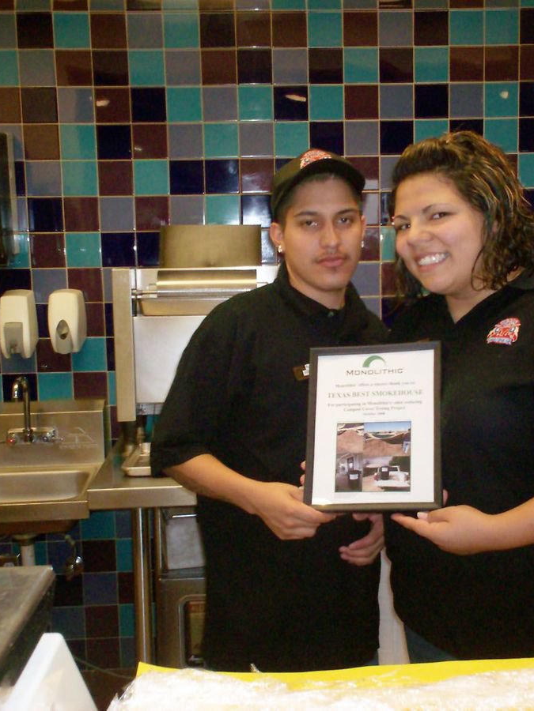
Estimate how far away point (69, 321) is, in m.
2.541
